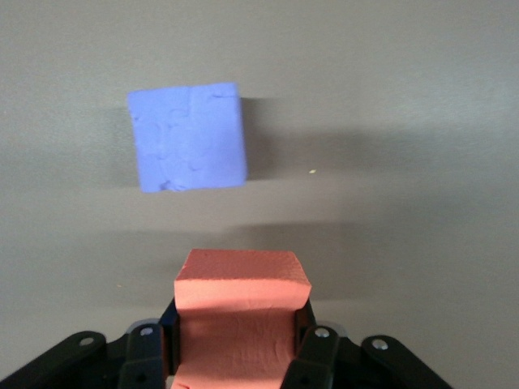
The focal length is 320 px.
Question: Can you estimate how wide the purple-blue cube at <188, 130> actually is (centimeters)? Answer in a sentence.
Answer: For the purple-blue cube at <188, 130>, the width is 6.1 cm.

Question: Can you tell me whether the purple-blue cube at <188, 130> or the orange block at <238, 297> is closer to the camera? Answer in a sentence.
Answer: Looking at the purple-blue cube at <188, 130> and the orange block at <238, 297>, the camera sits closer to the orange block.

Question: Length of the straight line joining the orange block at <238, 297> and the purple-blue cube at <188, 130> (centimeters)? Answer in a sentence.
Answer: The real-world distance between the orange block at <238, 297> and the purple-blue cube at <188, 130> is approximately 9.6 cm.

